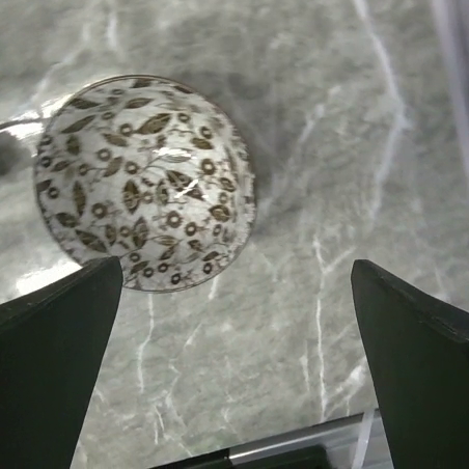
The gripper tips — how far from the leaf-painted bowl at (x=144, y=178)? Around 13.3 cm
